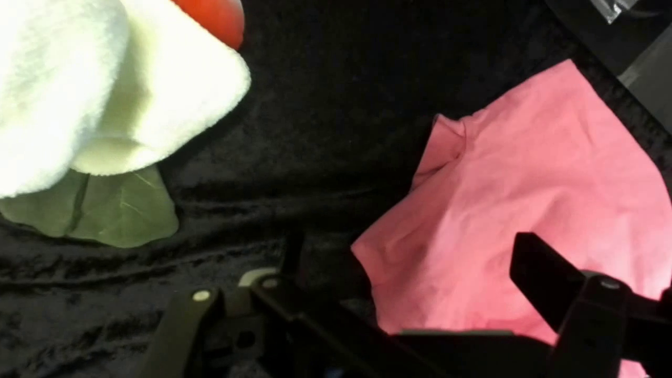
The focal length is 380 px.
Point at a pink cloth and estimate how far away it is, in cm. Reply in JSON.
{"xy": [537, 167], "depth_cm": 28.1}
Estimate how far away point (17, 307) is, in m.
0.265
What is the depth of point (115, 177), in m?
0.226
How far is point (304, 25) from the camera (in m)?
0.263
